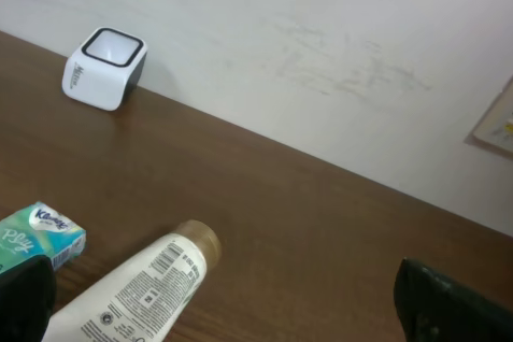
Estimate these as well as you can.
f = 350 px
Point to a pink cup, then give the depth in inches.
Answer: No pink cup in view
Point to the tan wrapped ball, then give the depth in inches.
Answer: Not found
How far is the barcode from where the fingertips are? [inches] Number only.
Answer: 7.0
